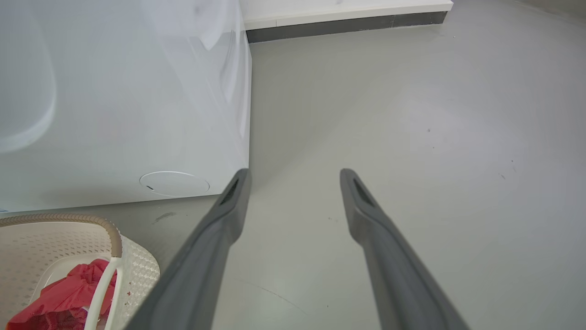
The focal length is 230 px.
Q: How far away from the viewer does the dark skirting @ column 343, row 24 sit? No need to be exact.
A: 763 mm.
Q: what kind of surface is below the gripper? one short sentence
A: It's a smooth, plain grey floor.
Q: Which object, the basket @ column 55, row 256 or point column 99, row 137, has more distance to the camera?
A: The basket @ column 55, row 256.
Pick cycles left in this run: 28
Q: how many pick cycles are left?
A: There are 28 pick cycles left in this run.
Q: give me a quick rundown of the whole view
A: Two grey gripper fingers reach in from the bottom edge over a bare grey floor. A large white appliance-like object stands at upper left, with a cream basket holding something red in front of it. A white ledge with a dark strip beneath it runs along the top.
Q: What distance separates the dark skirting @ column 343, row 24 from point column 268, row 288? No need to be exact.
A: 813 mm.
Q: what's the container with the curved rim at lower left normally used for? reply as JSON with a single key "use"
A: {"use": "holding and carrying items such as laundry"}
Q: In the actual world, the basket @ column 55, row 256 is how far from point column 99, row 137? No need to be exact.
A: 333 mm.
